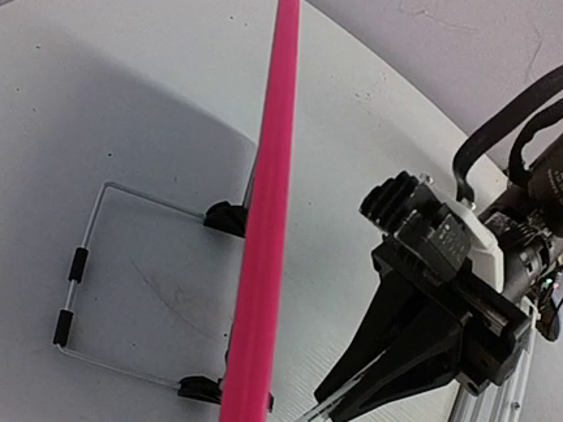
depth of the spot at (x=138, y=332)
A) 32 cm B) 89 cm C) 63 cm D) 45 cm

A

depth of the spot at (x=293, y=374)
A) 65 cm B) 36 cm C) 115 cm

B

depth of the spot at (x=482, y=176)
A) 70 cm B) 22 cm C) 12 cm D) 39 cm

A

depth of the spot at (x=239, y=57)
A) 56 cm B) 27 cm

A

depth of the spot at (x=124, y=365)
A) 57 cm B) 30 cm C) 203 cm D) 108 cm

B

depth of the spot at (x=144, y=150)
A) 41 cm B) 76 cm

A

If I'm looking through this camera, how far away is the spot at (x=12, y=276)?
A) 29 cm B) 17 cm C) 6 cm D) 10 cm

A

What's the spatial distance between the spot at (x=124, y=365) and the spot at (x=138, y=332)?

3 cm

